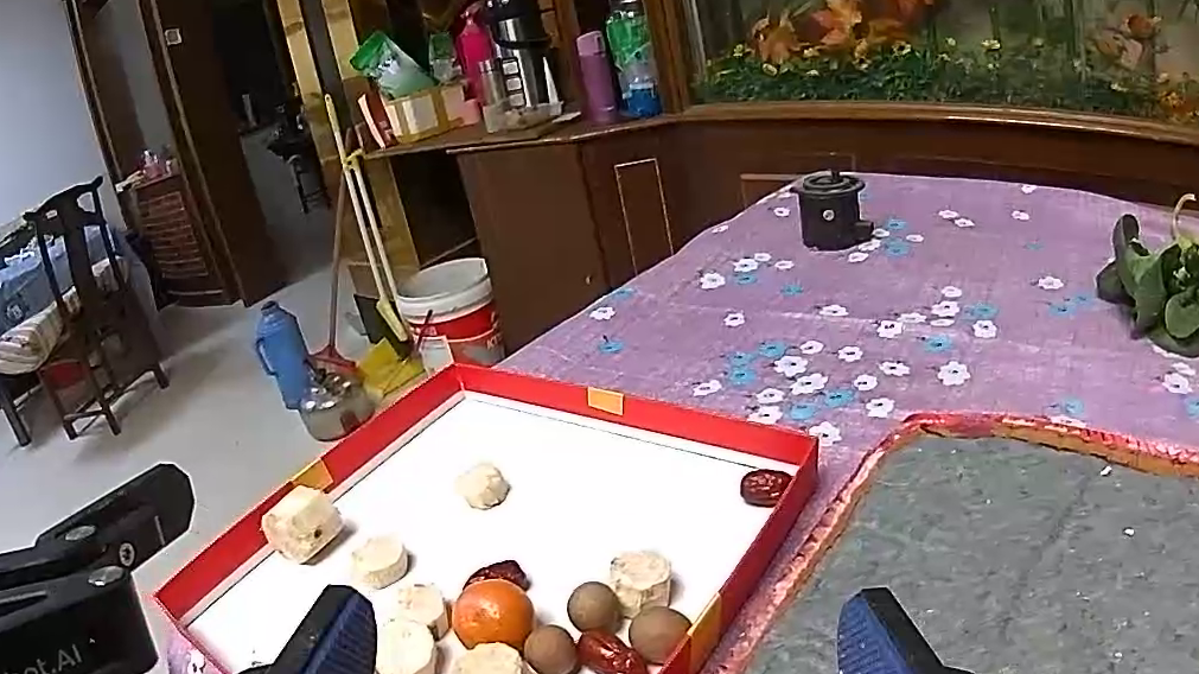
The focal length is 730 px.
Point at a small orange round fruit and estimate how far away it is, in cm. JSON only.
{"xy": [488, 615], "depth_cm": 28.4}
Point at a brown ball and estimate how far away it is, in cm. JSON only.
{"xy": [554, 653], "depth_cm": 27.8}
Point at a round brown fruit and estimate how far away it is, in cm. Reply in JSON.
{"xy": [658, 631], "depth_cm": 27.9}
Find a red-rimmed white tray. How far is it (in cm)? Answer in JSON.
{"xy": [606, 471], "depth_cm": 40.7}
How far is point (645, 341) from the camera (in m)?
0.56
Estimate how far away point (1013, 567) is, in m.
0.29
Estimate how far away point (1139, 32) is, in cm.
98.3
